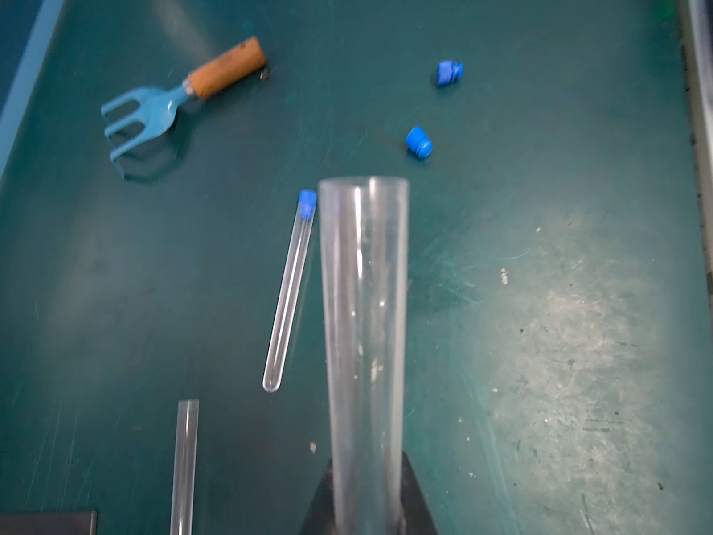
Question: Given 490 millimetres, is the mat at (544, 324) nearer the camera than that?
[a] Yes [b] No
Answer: [a]

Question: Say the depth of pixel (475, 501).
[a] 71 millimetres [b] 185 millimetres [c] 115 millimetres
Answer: [b]

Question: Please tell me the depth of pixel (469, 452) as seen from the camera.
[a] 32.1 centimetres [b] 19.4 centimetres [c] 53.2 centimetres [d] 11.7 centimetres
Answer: [b]

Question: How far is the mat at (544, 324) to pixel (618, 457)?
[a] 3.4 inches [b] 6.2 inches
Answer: [a]

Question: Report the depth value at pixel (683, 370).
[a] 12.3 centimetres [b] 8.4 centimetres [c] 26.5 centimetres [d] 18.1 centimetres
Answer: [d]

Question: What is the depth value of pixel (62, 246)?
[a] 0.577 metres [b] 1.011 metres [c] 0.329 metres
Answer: [c]

